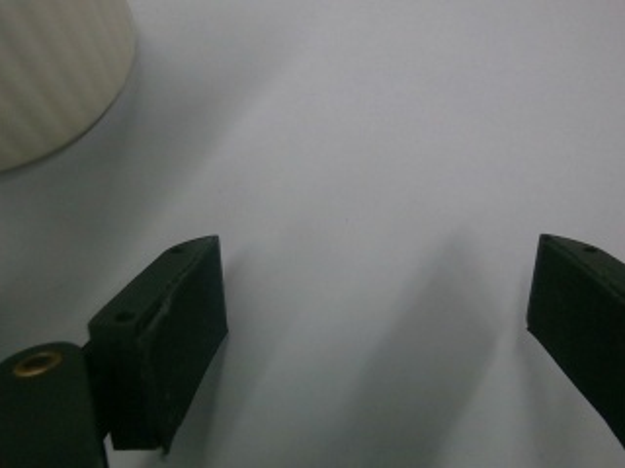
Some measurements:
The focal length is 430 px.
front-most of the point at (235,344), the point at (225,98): the point at (235,344)
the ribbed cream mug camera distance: 4 inches
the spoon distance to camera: can't see any spoon
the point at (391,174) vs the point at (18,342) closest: the point at (18,342)
